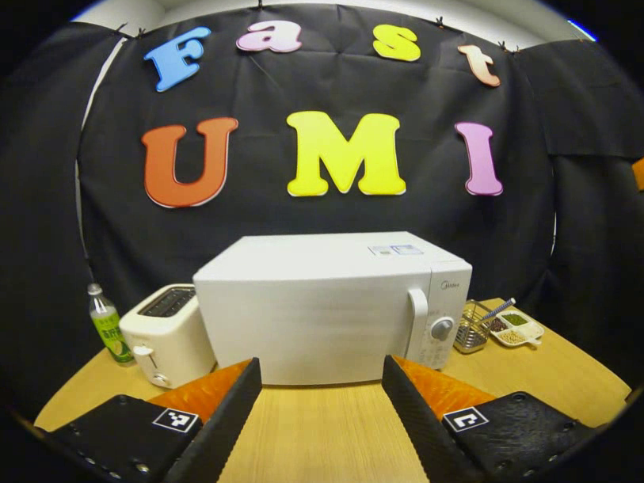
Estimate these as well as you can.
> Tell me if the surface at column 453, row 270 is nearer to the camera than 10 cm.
nope
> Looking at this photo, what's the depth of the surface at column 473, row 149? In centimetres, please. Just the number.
69
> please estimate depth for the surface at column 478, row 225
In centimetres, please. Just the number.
74
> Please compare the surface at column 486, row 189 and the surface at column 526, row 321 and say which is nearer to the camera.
surface at column 526, row 321
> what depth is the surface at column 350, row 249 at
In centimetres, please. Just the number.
43
